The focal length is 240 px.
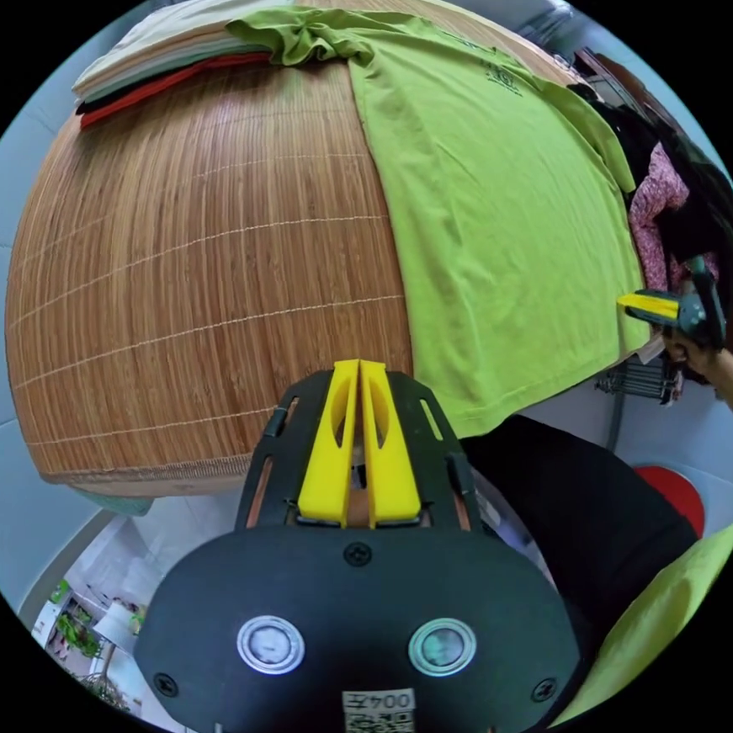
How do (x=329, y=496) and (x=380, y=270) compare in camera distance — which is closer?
(x=329, y=496)

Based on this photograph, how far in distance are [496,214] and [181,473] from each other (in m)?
0.36

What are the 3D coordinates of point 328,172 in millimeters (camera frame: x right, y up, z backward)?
(-29, 153, -149)

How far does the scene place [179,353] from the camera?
5.35 inches

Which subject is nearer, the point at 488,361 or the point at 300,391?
the point at 300,391

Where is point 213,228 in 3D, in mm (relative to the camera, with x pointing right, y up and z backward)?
(-110, 100, -132)

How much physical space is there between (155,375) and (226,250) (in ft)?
0.35

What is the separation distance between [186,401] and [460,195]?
282 mm

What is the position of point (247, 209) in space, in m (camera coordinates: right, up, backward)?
(-0.085, 0.114, -0.137)

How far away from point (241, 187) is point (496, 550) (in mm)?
240

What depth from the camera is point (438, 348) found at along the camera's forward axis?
6.92 inches

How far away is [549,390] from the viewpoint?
203 mm

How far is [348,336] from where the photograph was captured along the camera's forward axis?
0.16m

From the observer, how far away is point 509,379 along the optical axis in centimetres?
19.1

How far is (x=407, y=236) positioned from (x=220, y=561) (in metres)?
0.21

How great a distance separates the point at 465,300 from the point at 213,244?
0.632 ft

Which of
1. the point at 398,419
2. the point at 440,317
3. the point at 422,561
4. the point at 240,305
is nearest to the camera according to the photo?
the point at 422,561

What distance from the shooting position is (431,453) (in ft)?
0.25

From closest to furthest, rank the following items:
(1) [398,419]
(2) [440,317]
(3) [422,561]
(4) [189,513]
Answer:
(3) [422,561]
(1) [398,419]
(2) [440,317]
(4) [189,513]

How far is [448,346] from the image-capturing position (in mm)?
175

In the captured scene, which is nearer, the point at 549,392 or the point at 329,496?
the point at 329,496

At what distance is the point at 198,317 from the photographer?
13.7 centimetres

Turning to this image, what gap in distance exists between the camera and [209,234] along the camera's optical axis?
0.434 feet
